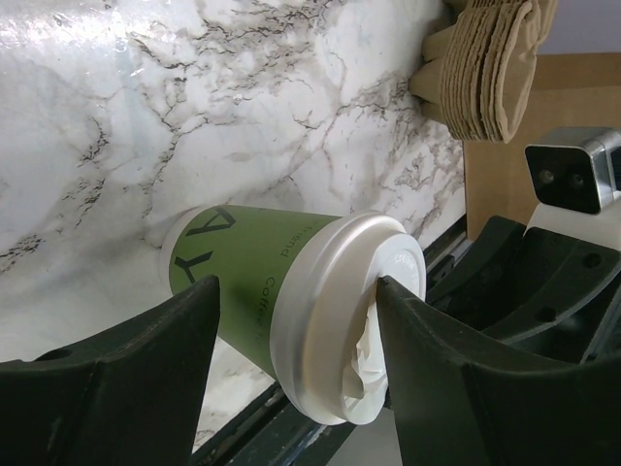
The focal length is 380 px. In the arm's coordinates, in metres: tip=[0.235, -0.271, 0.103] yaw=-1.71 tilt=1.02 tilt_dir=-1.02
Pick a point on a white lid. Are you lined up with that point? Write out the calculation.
White lid: pixel (326, 349)
Going straight down, the gripper lands at: (296, 285)
Gap right in the image ≈ -0.011 m, after correcting for the viewing angle (in raw pixels, the point is right of the landing spot)
Gap up in the image ≈ -0.014 m
Image right, in the arm's axes = (cos(yaw), sin(yaw)) = (cos(-1.71), sin(-1.71)) = (-0.139, -0.990)
Image up, in the arm's axes = (-sin(yaw), cos(yaw)) = (0.990, -0.139)
Move = gap right · image right + gap up · image up = -0.011 · (-0.139, -0.990) + (-0.014) · (0.990, -0.139) = (-0.012, 0.013) m
Target = tip + move = (0.235, -0.271) + (-0.012, 0.013) = (0.223, -0.258) m
Distance to move = √((-0.012)² + 0.013²) = 0.018 m
Lined up (within 0.02 m)? 0.018 < 0.02, so yes
